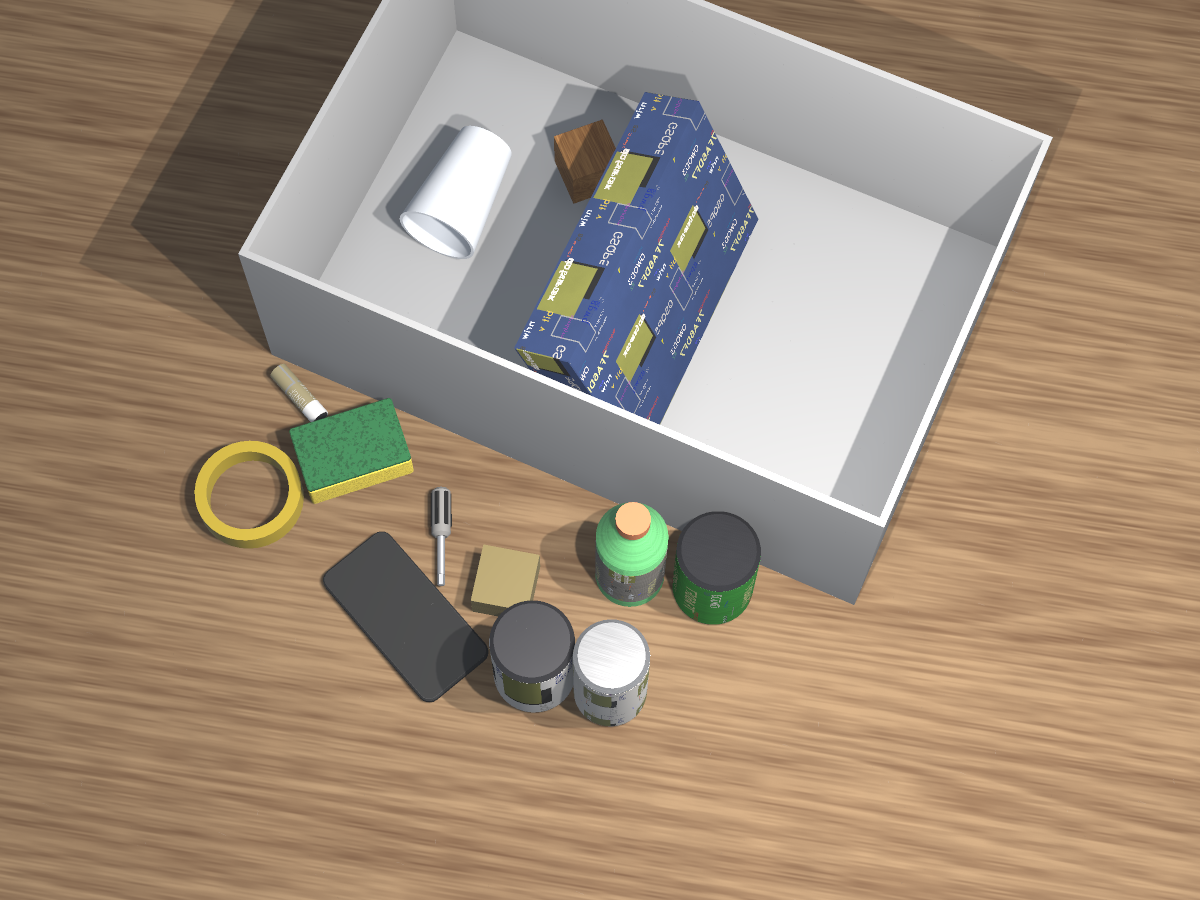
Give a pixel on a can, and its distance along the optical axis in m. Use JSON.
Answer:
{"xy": [532, 655], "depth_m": 1.914}

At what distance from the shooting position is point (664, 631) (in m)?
2.037

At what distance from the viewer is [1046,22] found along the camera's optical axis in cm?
226.7

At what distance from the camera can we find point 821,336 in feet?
7.017

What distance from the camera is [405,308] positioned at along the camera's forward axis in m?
2.147

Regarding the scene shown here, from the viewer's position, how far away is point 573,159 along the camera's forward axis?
2148mm

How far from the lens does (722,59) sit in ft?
6.837

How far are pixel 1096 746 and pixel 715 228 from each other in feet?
1.925

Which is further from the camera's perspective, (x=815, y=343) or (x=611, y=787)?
(x=815, y=343)

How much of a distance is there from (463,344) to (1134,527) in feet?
2.158

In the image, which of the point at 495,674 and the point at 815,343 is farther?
the point at 815,343

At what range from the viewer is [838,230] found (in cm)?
217.9

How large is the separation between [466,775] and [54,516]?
0.457m

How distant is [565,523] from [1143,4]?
0.810 meters

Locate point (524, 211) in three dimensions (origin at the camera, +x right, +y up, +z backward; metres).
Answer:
(-0.074, 0.233, -2.184)

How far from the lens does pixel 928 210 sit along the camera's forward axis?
2168mm

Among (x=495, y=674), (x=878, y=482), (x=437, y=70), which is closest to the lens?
(x=495, y=674)

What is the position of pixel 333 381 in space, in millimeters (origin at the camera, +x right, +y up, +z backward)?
(-253, 65, -2123)
